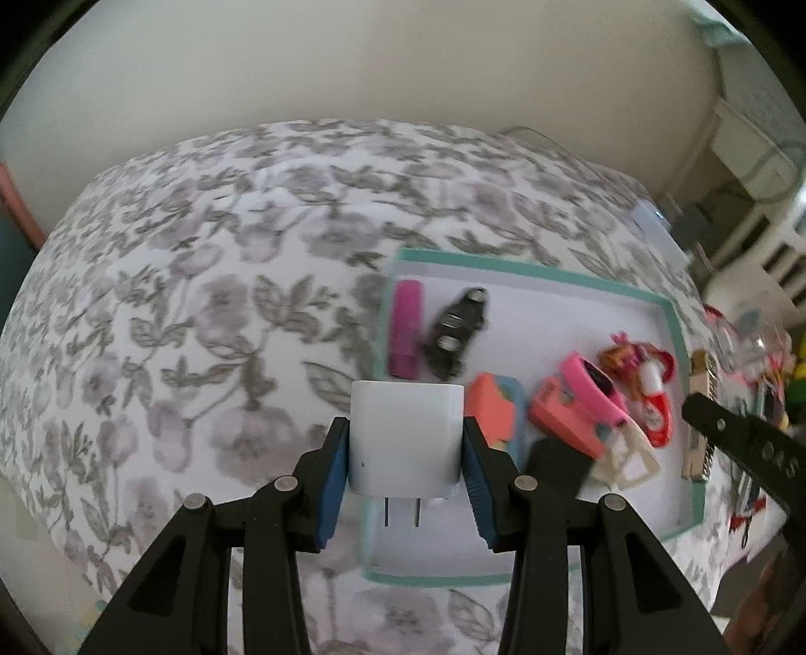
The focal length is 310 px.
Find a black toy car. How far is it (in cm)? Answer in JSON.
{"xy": [457, 332], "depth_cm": 20.4}
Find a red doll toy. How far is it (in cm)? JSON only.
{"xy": [649, 388], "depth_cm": 19.0}
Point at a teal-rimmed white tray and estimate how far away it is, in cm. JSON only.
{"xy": [534, 271], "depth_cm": 24.3}
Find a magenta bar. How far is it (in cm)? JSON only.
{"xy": [405, 327], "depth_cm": 22.9}
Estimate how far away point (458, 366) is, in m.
0.217
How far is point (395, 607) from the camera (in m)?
0.152
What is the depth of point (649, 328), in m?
0.253
